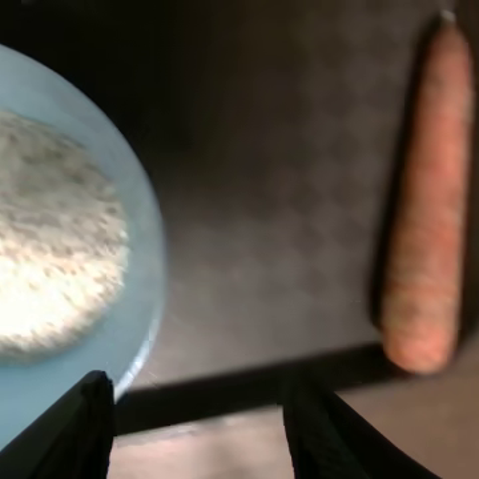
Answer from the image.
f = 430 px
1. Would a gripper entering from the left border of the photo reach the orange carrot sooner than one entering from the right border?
No.
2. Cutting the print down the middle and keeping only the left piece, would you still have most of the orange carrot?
No.
